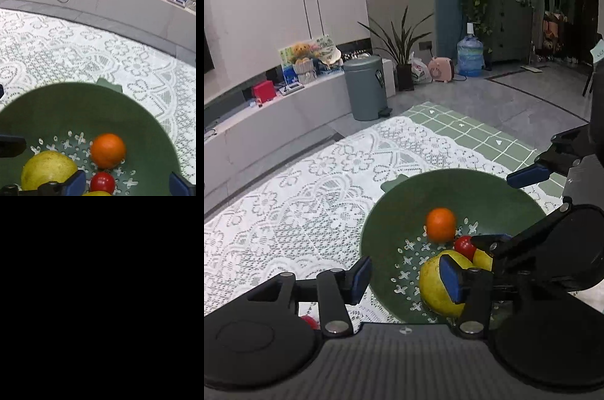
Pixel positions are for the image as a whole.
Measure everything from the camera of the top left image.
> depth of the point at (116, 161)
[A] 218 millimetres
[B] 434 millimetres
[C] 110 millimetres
[A]
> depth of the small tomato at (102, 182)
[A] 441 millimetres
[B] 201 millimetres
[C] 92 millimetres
[B]
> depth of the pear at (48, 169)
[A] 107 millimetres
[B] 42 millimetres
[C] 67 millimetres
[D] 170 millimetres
[D]
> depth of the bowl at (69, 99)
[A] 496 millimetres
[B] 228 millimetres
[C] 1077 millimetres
[B]
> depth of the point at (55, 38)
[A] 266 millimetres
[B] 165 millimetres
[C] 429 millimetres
[C]
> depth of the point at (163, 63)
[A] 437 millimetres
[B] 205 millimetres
[A]
